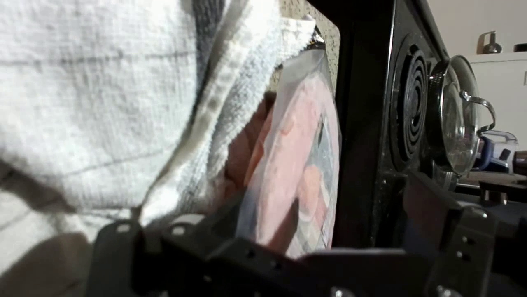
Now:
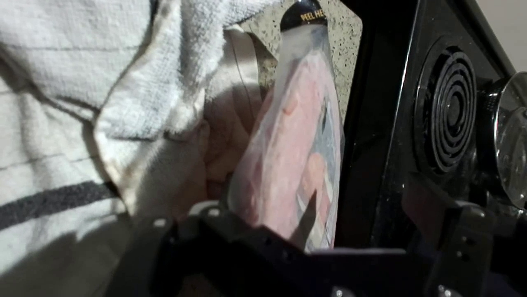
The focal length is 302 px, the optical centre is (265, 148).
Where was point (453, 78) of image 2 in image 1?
[415, 75]
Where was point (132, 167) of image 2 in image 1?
hidden
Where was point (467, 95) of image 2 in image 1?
[422, 87]
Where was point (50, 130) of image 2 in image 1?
hidden
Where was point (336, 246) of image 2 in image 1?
[333, 247]
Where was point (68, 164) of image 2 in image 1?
hidden
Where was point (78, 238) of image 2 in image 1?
out of view
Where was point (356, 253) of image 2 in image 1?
on the gripper
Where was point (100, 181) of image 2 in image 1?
hidden
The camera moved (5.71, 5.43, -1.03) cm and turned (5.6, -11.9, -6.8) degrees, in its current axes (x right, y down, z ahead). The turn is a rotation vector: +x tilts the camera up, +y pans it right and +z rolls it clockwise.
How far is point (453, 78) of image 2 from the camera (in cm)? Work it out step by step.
Same point in image 1: (415, 75)
Lens distortion: small
Without the rotation = (415, 75) rotated by (-5.6, 11.9, 6.8) degrees = (507, 122)
Disparity in x = 507 - 453 = 54 px
Pixels from centre = 507 - 265 = 242 px
Depth = (focal length * move right - pixels from centre * move ahead) / disparity = (302 * 5.71 - 242 * (-1.03)) / 54 = (1724.42 - (-249.26)) / 54 = 1973.68 / 54 = 36.5 cm
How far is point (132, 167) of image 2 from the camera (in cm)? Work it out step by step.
Same point in image 1: hidden, so can't triangulate
Estimated depth ≈ 16.2 cm
